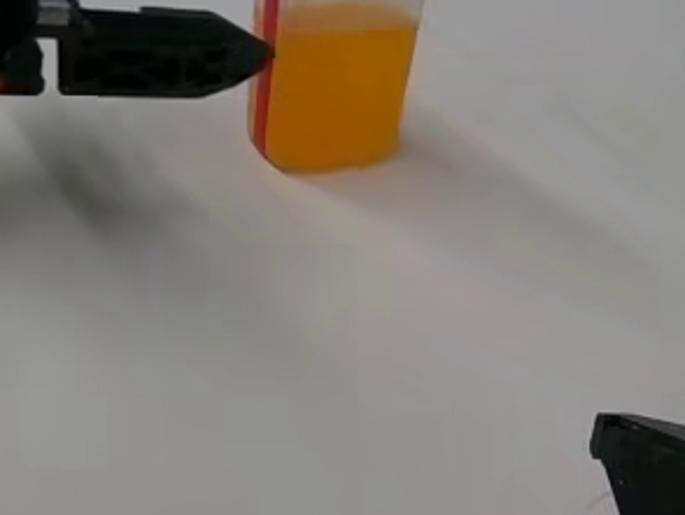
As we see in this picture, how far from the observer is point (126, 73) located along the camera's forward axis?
303mm

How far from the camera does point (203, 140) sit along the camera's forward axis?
1.262 feet

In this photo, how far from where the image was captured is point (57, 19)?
27.6 centimetres

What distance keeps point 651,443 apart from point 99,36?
234 mm

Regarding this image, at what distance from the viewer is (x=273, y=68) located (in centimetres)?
34.4

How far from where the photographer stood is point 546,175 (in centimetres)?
40.5

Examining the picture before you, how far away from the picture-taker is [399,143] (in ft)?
1.34

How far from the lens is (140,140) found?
0.38 m

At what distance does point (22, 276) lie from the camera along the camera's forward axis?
0.956 ft

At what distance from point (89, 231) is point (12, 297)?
45 mm

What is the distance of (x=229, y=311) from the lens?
0.975 ft

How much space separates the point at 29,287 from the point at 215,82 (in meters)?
0.10

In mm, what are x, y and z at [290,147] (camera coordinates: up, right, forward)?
(42, -22, 365)

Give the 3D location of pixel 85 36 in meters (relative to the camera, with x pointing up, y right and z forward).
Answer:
(0.068, -0.080, 0.282)

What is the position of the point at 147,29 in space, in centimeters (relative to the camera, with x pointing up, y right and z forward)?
(7.3, -6.3, 29.6)
